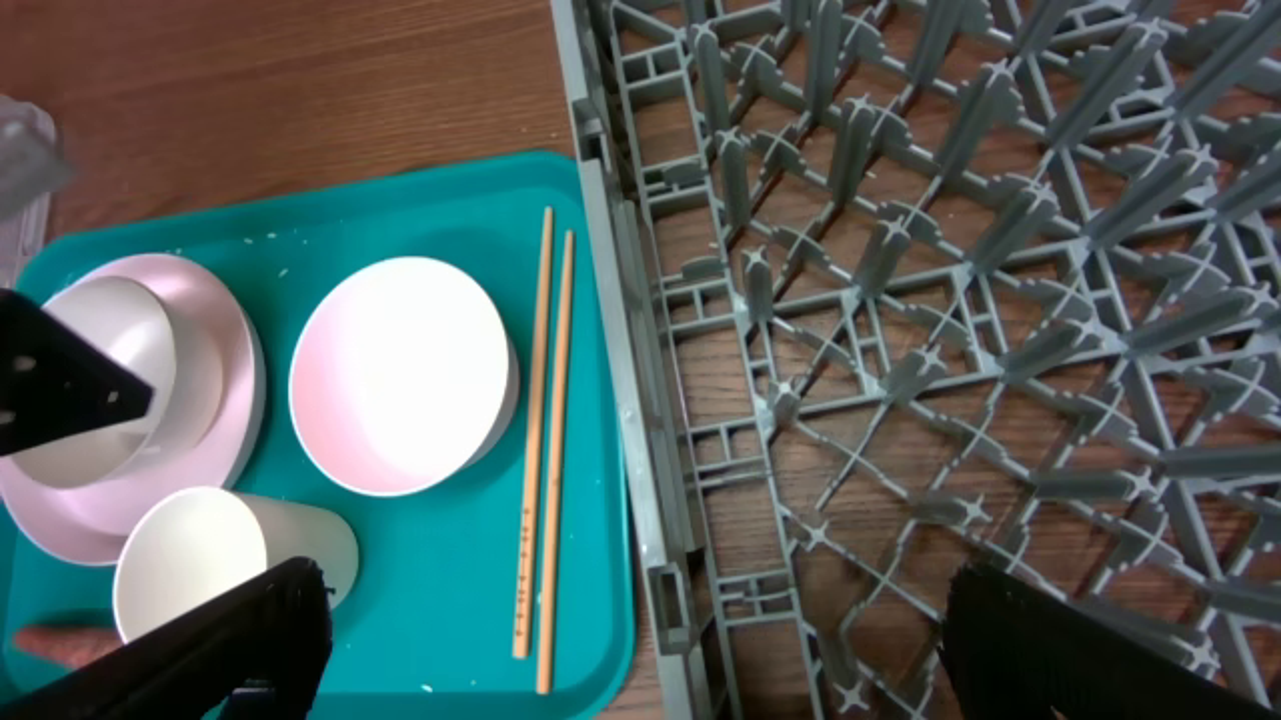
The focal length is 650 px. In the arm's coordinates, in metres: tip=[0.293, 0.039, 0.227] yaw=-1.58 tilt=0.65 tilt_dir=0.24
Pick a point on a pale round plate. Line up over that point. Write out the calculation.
Pale round plate: at (77, 521)
Spot straight below the gripper: (724, 519)
Gap right in the picture: about -0.387 m
Gap up in the picture: about -0.007 m
Picture right, in the arm's axes = (cos(yaw), sin(yaw)) = (cos(-1.58), sin(-1.58)) = (-0.009, -1.000)
Picture up, in the arm's axes = (-sin(yaw), cos(yaw)) = (1.000, -0.009)
Move = gap right * picture right + gap up * picture up = -0.387 * (-0.009, -1.000) + (-0.007) * (1.000, -0.009) = (-0.004, 0.387) m
Goal = tip + move = (0.293, 0.039) + (-0.004, 0.387) = (0.289, 0.426) m
Distance to move = sqrt((-0.004)^2 + 0.387^2) = 0.387 m
Already lined up (within 0.02 m)? 0.387 >= 0.02, so no
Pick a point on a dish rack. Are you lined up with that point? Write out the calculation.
Dish rack: at (931, 197)
Spot straight below the gripper: (724, 519)
Gap right in the picture: about 0.107 m
Gap up in the picture: about 0.157 m
Picture right, in the arm's axes = (cos(yaw), sin(yaw)) = (cos(-1.58), sin(-1.58)) = (-0.009, -1.000)
Picture up, in the arm's axes = (-sin(yaw), cos(yaw)) = (1.000, -0.009)
Move = gap right * picture right + gap up * picture up = 0.107 * (-0.009, -1.000) + 0.157 * (1.000, -0.009) = (0.156, -0.108) m
Goal = tip + move = (0.293, 0.039) + (0.156, -0.108) = (0.449, -0.069) m
Distance to move = sqrt(0.156^2 + (-0.108)^2) = 0.190 m
Lined up (within 0.02 m)? 0.190 >= 0.02, so no
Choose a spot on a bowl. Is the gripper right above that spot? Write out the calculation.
Bowl: at (403, 371)
Spot straight below the gripper: (724, 519)
Gap right in the picture: about -0.176 m
Gap up in the picture: about 0.078 m
Picture right, in the arm's axes = (cos(yaw), sin(yaw)) = (cos(-1.58), sin(-1.58)) = (-0.009, -1.000)
Picture up, in the arm's axes = (-sin(yaw), cos(yaw)) = (1.000, -0.009)
Move = gap right * picture right + gap up * picture up = -0.176 * (-0.009, -1.000) + 0.078 * (1.000, -0.009) = (0.080, 0.175) m
Goal = tip + move = (0.293, 0.039) + (0.080, 0.175) = (0.373, 0.214) m
Distance to move = sqrt(0.080^2 + 0.175^2) = 0.192 m
Lined up (within 0.02 m)? 0.192 >= 0.02, so no
